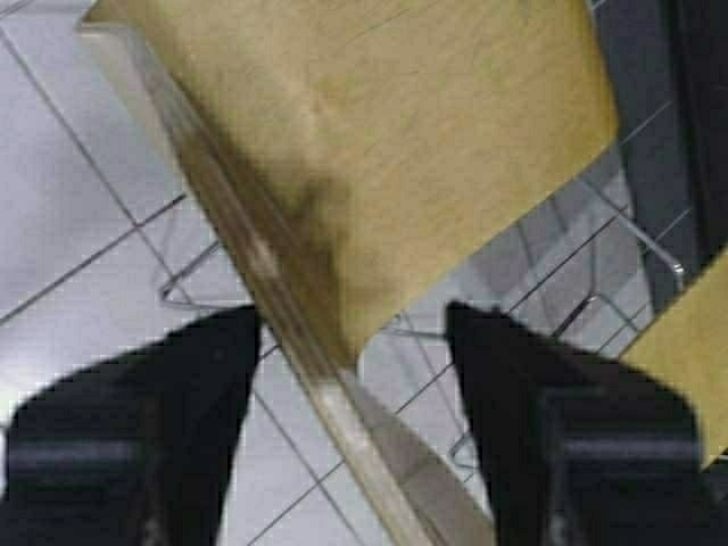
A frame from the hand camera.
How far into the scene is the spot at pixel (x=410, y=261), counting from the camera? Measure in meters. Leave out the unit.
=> 0.672
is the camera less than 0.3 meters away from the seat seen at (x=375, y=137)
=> no
